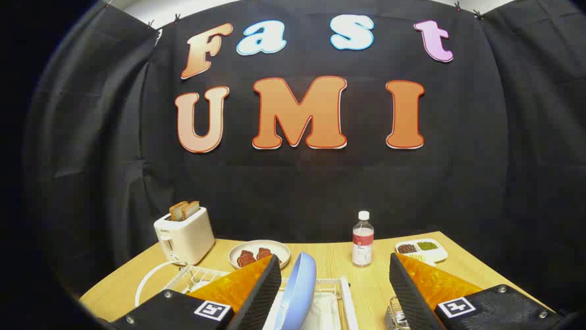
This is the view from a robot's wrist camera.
**Please tell me the depth of the white cap seen at (363, 215) as seen from the camera. Use millimetres.**
518 millimetres

**Please tell me the depth of the wooden table seen at (478, 273) as seen from the camera. Use millimetres.**
340 millimetres

**Please tell me the depth of the white dish rack seen at (353, 326) as seen from the camera. Use millimetres.**
205 millimetres

**Please tell me the depth of the white toaster seen at (185, 234) as seen from the camera. Use millimetres.**
526 millimetres

**Please tell me the depth of the point at (234, 124) as seen from the camera. Use millimetres.**
804 millimetres

**Please tell me the depth of the point at (453, 76) as seen from the camera. Use millimetres.**
628 millimetres

**Tell me how far into the scene the point at (453, 282) sits, measured from the camera. Use millimetres.**
71 millimetres

